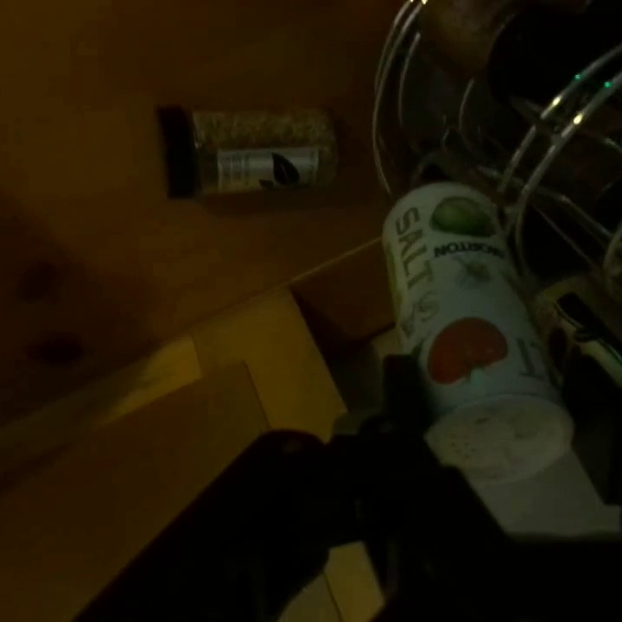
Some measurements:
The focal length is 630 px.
Can the hand, opened 8.9 cm, get around the salt bottle?
Answer: Yes.
I'm curious how wide the labelled jar is.
Answer: Around 4.2 cm.
camera to the tabletop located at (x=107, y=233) distance pls
Answer: Around 36.1 cm.
Can u tell how long the labelled jar is
Answer: Around 8.9 cm.
